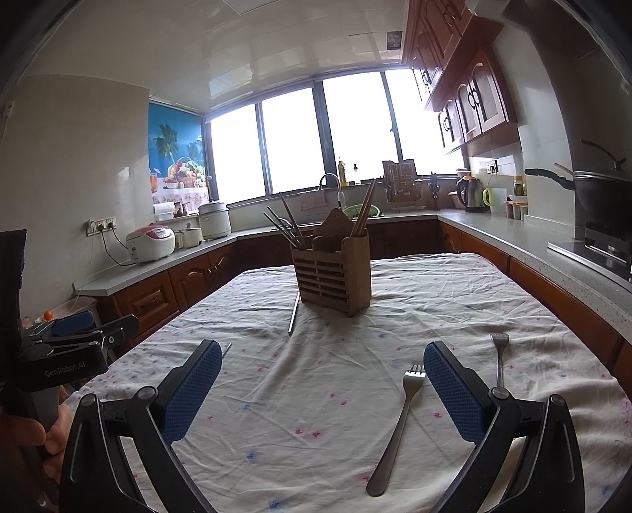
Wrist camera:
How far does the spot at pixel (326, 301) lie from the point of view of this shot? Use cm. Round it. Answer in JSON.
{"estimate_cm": 46}
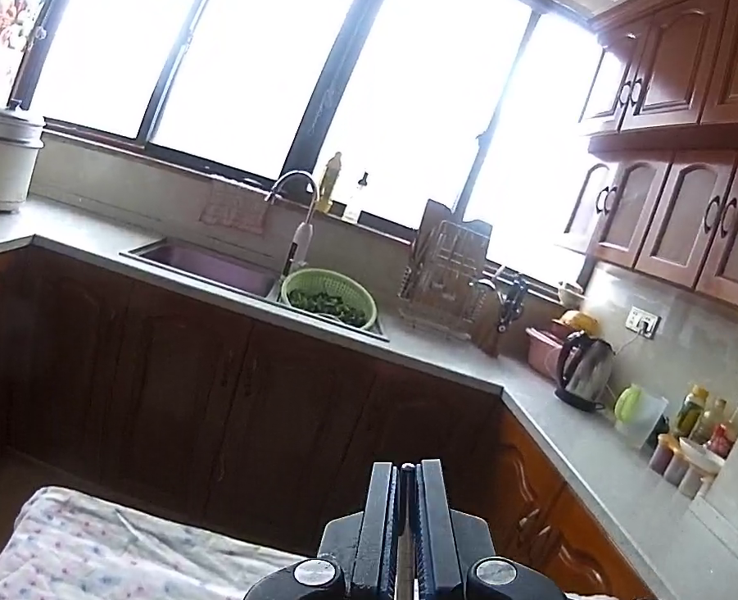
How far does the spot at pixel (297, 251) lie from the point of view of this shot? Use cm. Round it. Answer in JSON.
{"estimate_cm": 168}
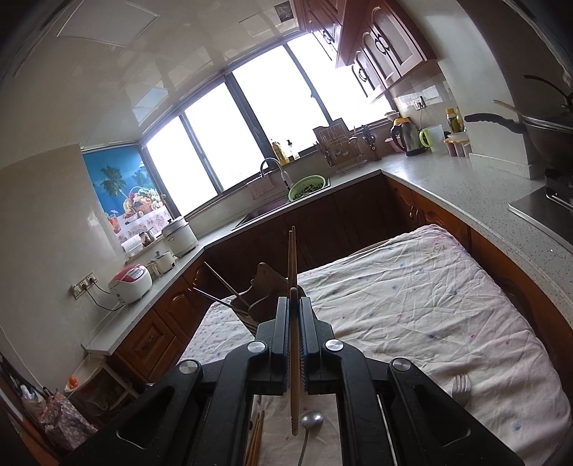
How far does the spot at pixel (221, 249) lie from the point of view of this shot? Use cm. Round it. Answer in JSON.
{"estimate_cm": 164}
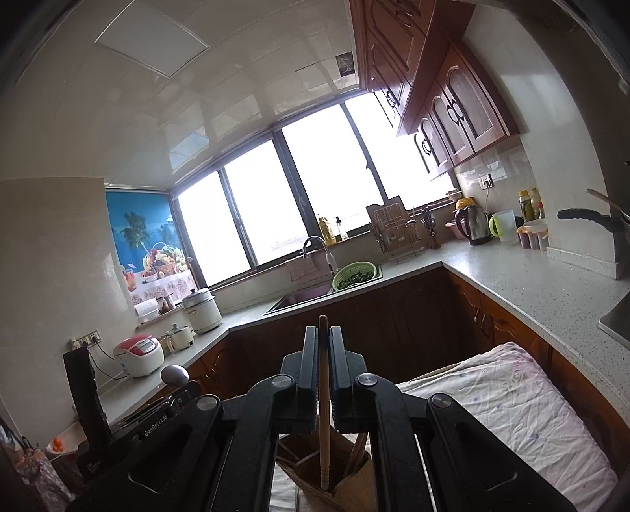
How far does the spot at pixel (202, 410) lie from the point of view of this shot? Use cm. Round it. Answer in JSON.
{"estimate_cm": 6}
